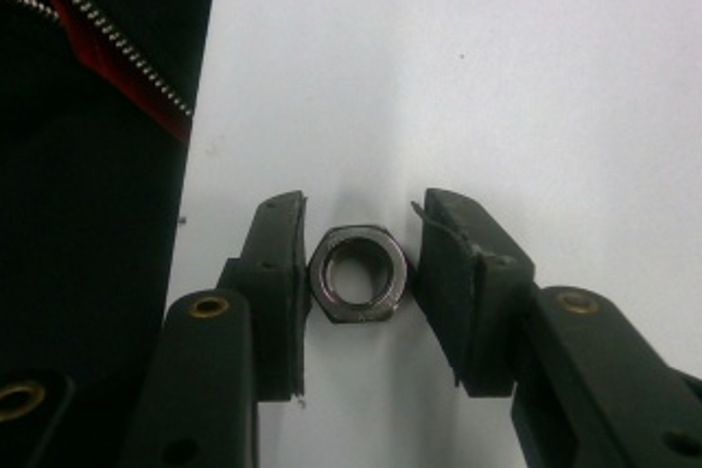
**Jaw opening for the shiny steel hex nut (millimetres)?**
18 millimeters or so.

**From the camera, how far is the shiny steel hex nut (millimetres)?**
It's about 95 millimeters away.

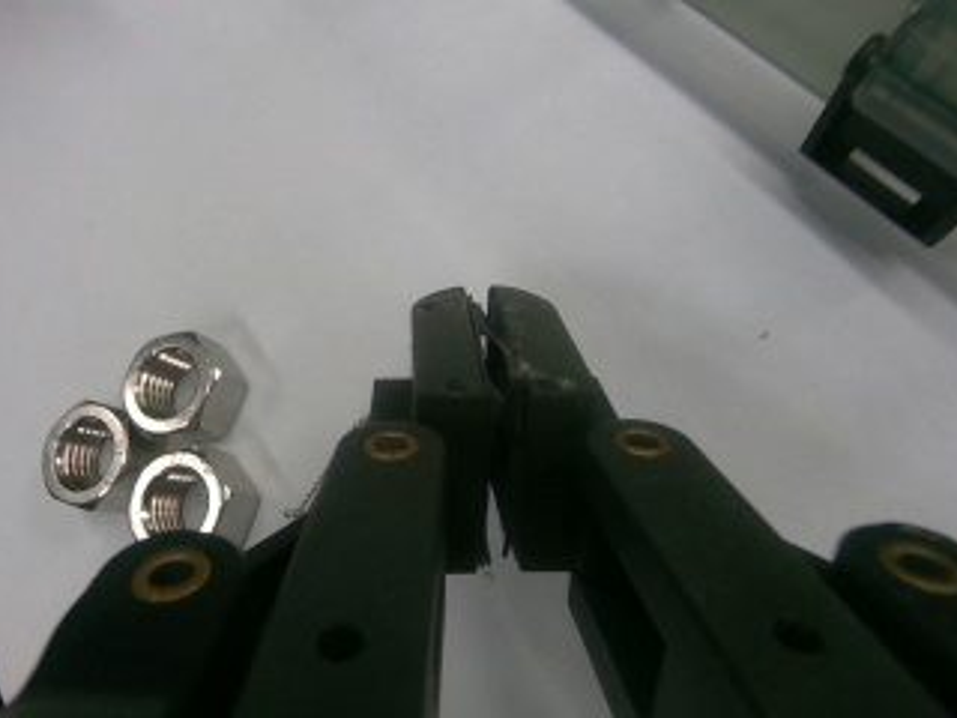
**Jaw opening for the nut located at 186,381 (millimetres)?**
22 millimeters or so.

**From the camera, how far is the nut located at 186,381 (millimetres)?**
It's about 136 millimeters away.

